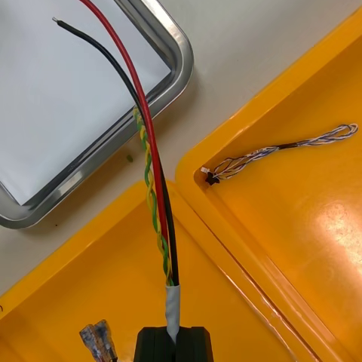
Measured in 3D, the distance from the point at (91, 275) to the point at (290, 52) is 0.308 meters.
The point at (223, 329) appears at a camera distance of 0.331 meters.
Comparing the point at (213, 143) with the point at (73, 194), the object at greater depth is the point at (73, 194).
